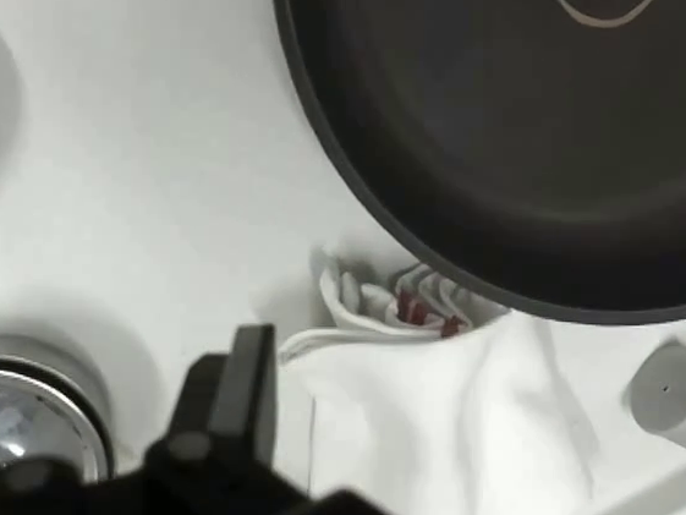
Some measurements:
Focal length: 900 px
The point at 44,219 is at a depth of 390 mm.
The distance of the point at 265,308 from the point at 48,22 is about 155 mm.
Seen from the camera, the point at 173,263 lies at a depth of 405 mm.
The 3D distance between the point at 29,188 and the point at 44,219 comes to 14 mm.
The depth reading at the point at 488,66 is 399 mm.
